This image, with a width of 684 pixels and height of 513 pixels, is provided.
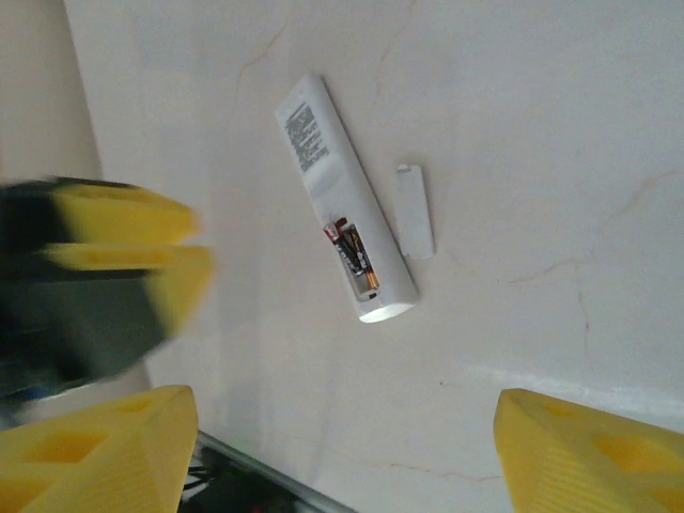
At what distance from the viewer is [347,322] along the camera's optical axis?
0.34m

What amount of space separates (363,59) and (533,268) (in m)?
0.17

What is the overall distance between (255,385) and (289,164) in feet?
0.82

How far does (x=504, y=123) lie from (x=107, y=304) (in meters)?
0.21

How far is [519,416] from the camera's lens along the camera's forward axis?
0.08 m

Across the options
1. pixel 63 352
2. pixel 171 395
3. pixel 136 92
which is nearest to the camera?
pixel 171 395

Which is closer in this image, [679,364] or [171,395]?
[171,395]

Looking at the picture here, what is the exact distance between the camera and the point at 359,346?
0.34 metres

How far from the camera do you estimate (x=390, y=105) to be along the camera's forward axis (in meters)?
0.27

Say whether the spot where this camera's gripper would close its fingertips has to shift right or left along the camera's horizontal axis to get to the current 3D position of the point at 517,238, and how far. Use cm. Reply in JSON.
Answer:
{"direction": "right", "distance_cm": 9.8}

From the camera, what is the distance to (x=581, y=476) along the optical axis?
0.06 m

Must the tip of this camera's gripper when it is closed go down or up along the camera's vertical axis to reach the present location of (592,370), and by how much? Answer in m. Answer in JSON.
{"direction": "down", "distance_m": 0.026}

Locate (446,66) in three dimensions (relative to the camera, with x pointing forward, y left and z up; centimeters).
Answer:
(24.1, -6.1, 11.0)

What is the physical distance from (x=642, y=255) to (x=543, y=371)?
8.3 cm

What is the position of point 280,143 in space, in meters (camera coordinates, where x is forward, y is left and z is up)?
(0.353, 0.050, 0.095)

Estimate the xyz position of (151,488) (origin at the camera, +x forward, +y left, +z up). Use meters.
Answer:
(0.074, 0.034, -0.042)

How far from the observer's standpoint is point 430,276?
0.28 meters

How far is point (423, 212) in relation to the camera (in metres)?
0.27

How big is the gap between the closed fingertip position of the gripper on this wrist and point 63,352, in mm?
134

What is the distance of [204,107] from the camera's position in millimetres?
422

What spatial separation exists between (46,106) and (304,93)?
57.8cm

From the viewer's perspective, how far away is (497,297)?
24.8 centimetres

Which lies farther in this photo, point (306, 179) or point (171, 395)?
point (306, 179)

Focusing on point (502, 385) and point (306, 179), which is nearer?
point (502, 385)

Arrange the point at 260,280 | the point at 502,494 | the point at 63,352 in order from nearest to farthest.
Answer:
1. the point at 63,352
2. the point at 502,494
3. the point at 260,280

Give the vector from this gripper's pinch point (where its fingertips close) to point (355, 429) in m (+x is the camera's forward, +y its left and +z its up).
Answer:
(0.267, -0.012, -0.115)

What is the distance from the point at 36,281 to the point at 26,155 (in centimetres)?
63.8
